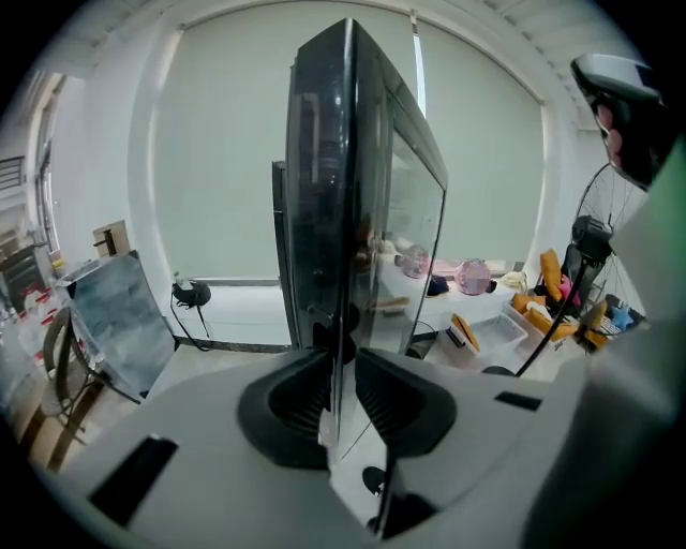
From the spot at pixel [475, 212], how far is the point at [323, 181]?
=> ~138.7 cm
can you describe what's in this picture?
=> a fisheye view of a gripper with black fingers up against a tall glossy black object, in a bright room with large pale blinds, a cluttered area with a chair on the left, and a plastic bin and colorful soft-looking items on the right.
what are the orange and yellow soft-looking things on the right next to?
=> a clear plastic bin
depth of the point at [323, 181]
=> ~8.1 cm
